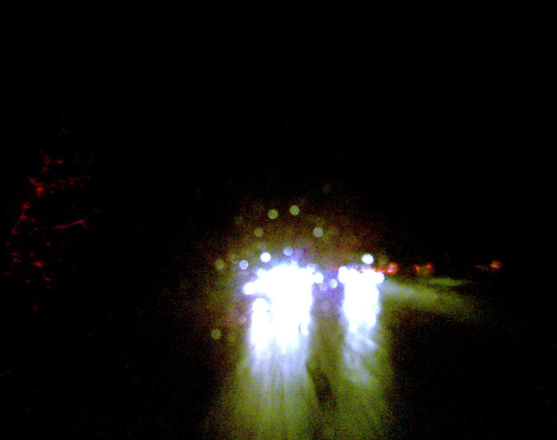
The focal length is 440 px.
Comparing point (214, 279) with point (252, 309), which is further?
point (214, 279)

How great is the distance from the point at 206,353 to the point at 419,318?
7639 mm

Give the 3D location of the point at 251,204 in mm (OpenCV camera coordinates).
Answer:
(-3131, -1796, 52629)

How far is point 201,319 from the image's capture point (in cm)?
1525

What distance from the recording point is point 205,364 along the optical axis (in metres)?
7.84

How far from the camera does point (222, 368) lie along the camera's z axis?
7435mm

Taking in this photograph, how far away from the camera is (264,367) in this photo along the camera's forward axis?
743 centimetres

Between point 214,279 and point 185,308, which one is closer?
point 185,308

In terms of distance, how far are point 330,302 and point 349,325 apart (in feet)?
28.1

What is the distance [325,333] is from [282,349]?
249cm

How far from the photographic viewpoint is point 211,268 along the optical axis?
1853 inches

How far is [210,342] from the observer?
10.4 metres

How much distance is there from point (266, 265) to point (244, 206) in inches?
1012

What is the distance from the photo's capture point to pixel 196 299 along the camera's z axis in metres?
27.1

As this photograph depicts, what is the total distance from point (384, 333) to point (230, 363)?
15.0 feet

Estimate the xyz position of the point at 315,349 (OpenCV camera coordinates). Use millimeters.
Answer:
(754, 2671, 8862)

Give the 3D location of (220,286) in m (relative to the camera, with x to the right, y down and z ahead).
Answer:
(-5.74, 6.45, 42.86)

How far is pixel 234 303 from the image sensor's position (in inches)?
877

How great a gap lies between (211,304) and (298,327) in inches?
431

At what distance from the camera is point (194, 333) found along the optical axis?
11.9 meters
